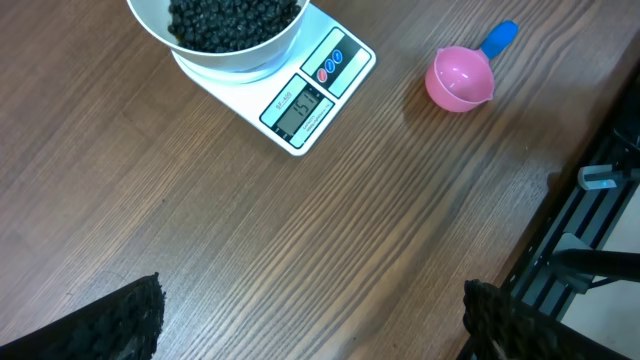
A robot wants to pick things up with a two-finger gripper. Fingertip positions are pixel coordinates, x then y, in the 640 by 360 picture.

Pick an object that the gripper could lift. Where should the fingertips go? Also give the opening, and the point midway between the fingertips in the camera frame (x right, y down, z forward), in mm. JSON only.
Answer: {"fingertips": [[421, 62], [476, 116]], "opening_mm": 90, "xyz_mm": [149, -107, 377]}

